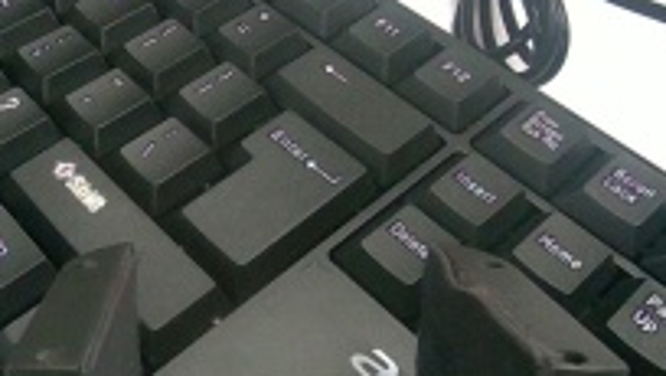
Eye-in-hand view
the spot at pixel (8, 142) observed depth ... 13.3 cm
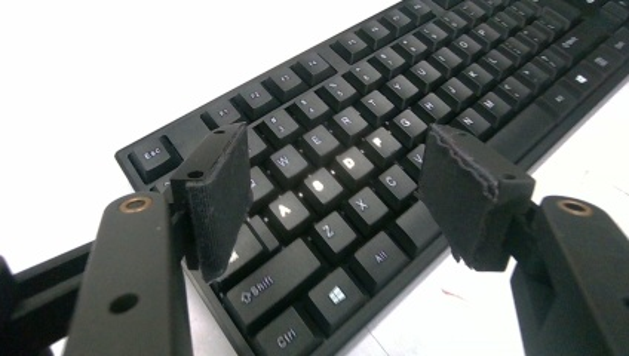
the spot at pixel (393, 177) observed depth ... 14.7 cm
